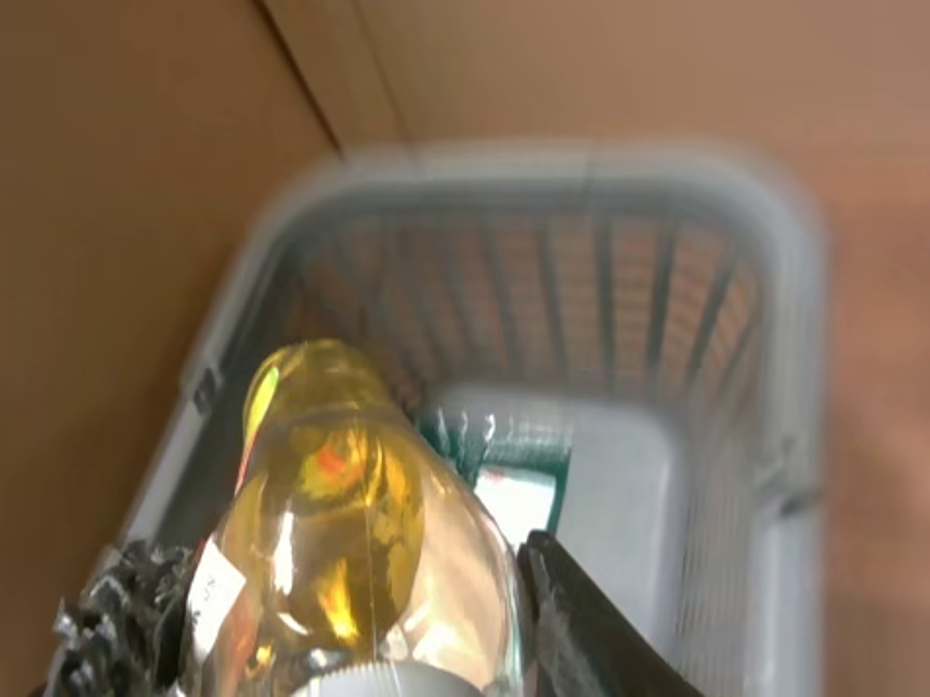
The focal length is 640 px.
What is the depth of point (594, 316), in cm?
42.9
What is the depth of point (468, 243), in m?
0.408
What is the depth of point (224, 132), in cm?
46.0
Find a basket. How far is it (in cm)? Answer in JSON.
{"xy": [576, 292], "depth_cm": 41.4}
